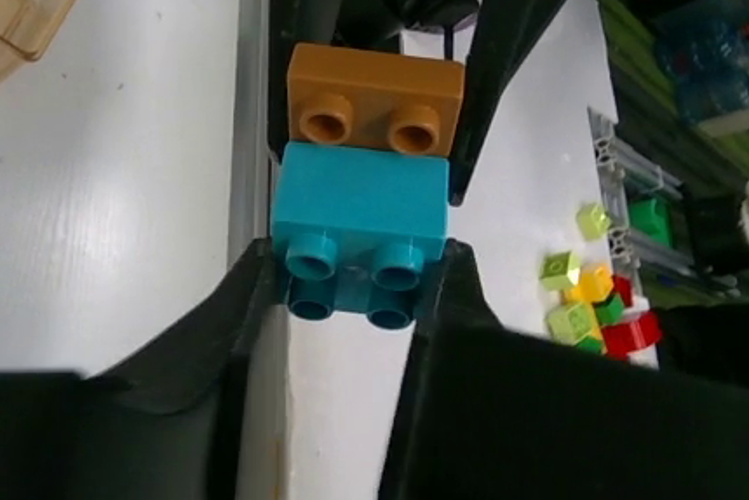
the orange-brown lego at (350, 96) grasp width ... 18 mm
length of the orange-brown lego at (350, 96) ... 31 mm
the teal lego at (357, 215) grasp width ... 31 mm
